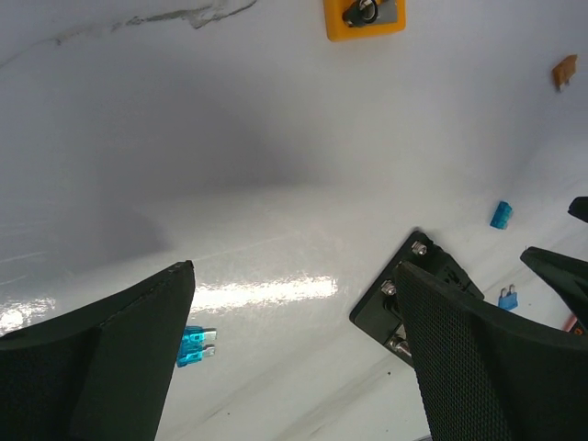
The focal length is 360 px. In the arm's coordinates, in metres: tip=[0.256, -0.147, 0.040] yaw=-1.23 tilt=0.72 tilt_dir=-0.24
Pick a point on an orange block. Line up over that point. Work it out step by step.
Orange block: at (337, 31)
Spot straight below the gripper: (252, 240)
Offset right in the image ≈ 0.041 m
Offset up in the image ≈ 0.096 m
Image right, in the arm's axes = (cos(yaw), sin(yaw)) = (cos(-1.23), sin(-1.23)) = (0.334, -0.942)
Image up, in the arm's axes = (-sin(yaw), cos(yaw)) = (0.942, 0.334)
Move = offset right · image right + offset up · image up = 0.041 · (0.334, -0.942) + 0.096 · (0.942, 0.334) = (0.104, -0.007) m
New position = tip + move = (0.256, -0.147) + (0.104, -0.007) = (0.360, -0.154) m
Distance to move = √(0.104² + (-0.007)²) = 0.104 m
Lined up to begin with (within 0.02 m)? 0.104 ≥ 0.02, so no
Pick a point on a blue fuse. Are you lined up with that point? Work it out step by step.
Blue fuse: at (503, 213)
Spot straight below the gripper: (252, 240)
Offset right in the image ≈ 0.183 m
Offset up in the image ≈ -0.007 m, ignoring height (the point only appears above the landing spot because of the viewpoint)
Image right, in the arm's axes = (cos(yaw), sin(yaw)) = (cos(-1.23), sin(-1.23)) = (0.334, -0.942)
Image up, in the arm's axes = (-sin(yaw), cos(yaw)) = (0.942, 0.334)
Move = offset right · image right + offset up · image up = 0.183 · (0.334, -0.942) + (-0.007) · (0.942, 0.334) = (0.055, -0.175) m
New position = tip + move = (0.256, -0.147) + (0.055, -0.175) = (0.311, -0.322) m
Distance to move = √(0.055² + (-0.175)²) = 0.183 m
Lined up (within 0.02 m)? 0.183 ≥ 0.02, so no
